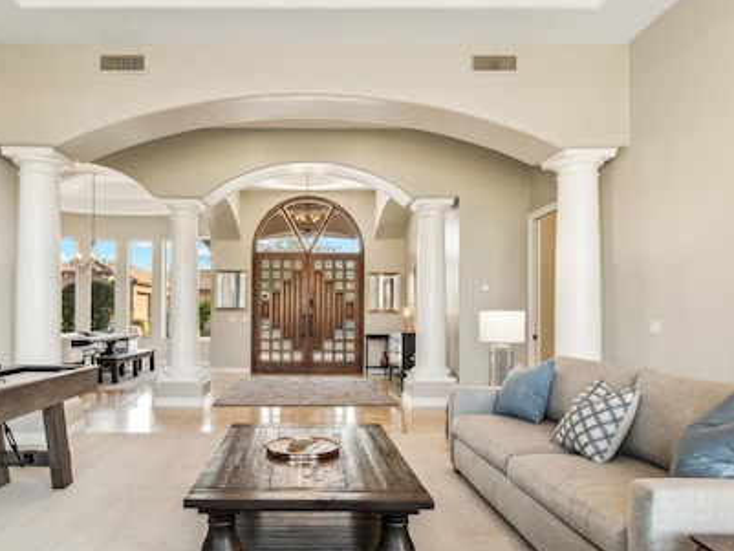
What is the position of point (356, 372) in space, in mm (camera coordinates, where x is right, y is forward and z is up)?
(-245, 12028, -1905)

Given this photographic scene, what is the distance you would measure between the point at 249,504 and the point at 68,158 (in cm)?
457

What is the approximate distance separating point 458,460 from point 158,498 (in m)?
2.06

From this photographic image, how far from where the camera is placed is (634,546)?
2.13m

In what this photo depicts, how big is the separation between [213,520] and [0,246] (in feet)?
13.7

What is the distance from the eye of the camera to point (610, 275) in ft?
19.1

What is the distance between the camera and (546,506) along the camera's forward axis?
2852mm

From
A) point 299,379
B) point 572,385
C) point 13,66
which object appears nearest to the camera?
point 572,385

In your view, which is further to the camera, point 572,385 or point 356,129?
point 356,129

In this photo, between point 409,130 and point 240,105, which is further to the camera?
point 409,130

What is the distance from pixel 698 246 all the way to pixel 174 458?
167 inches

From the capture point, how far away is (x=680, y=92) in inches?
194

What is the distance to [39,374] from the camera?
4.03m

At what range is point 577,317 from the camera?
5712mm

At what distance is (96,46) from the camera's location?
5.28 m

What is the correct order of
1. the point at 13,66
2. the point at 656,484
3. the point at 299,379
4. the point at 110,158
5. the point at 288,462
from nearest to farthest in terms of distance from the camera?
1. the point at 656,484
2. the point at 288,462
3. the point at 13,66
4. the point at 110,158
5. the point at 299,379

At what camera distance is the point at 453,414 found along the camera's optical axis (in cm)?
465

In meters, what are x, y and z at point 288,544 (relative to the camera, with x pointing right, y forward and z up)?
(-0.38, 2.87, -1.28)

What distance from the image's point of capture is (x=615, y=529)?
2.30 metres

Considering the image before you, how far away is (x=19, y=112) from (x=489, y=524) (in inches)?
196

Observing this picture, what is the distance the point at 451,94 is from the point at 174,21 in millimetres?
2412

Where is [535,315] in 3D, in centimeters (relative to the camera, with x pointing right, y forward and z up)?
(204, 775, -50)

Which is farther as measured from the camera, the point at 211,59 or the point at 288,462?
the point at 211,59
